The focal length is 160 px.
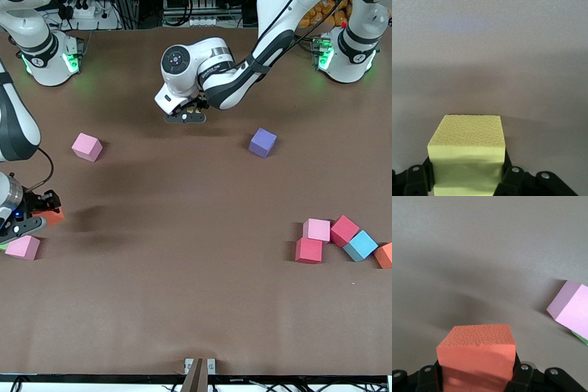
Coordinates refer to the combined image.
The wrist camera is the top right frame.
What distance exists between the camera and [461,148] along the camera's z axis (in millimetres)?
114

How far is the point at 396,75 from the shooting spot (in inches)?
5.96

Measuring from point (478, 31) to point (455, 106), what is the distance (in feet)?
0.250

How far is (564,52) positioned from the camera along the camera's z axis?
143mm

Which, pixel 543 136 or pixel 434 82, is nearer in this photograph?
pixel 434 82

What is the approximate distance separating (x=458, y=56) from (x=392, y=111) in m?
0.097

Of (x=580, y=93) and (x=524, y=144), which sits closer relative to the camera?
(x=580, y=93)

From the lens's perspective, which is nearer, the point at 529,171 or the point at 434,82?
the point at 434,82

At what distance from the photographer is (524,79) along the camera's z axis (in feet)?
0.502

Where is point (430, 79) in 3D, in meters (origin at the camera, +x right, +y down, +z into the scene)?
(-0.059, -0.019, 0.153)

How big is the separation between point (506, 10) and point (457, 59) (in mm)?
58

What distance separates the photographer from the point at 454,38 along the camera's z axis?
0.452 feet

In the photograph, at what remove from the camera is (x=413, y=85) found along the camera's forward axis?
0.511 ft

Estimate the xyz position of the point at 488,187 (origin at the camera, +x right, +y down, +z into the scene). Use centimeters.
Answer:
(-0.2, 7.2, 12.6)

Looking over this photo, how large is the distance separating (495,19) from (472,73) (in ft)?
0.165

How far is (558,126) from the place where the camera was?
17.3cm

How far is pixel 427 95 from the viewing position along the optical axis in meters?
0.160
